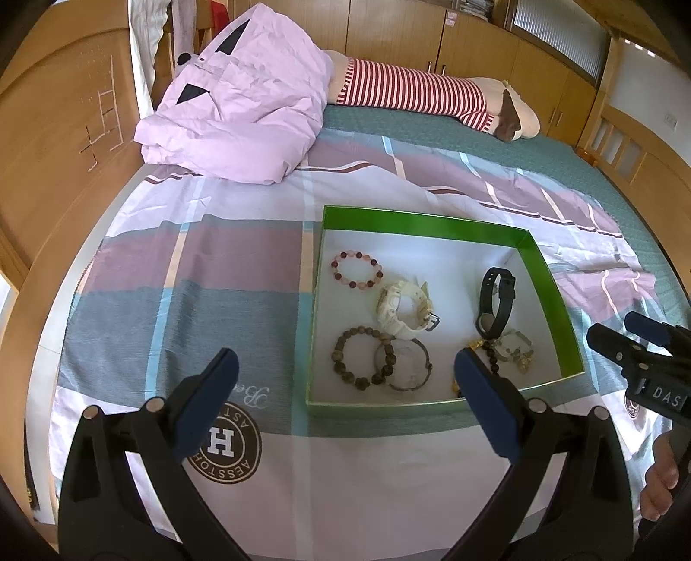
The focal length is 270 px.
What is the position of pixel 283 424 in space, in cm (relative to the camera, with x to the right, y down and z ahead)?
(-5.6, 13.4, 20.6)

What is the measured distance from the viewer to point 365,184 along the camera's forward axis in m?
0.433

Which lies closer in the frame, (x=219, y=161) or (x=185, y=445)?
(x=185, y=445)

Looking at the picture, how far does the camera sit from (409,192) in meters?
0.407

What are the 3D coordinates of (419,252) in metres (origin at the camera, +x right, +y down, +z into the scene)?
(0.093, -0.029, 0.329)

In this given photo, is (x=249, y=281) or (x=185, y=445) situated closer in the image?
(x=185, y=445)

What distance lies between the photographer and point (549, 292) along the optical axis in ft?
0.817

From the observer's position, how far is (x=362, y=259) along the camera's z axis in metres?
0.327

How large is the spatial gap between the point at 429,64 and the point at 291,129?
0.827 m

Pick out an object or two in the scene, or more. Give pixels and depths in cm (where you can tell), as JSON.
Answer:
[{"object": "crumpled pink quilt", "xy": [242, 99], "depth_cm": 38.0}, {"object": "black watch", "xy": [497, 302]}, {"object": "green box", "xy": [426, 223], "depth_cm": 29.5}, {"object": "white watch", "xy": [404, 312], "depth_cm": 28.7}, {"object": "thin bangle", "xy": [408, 366]}, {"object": "brown bead bracelet", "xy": [361, 358]}]

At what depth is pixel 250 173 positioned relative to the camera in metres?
0.383

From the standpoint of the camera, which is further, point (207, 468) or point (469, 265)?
point (469, 265)

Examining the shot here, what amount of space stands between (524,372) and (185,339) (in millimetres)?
382

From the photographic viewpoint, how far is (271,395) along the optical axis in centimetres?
22.1

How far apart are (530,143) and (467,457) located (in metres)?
1.135

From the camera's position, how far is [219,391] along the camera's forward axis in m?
0.086

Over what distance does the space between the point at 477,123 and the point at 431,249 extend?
2.399ft

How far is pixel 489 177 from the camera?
0.516m
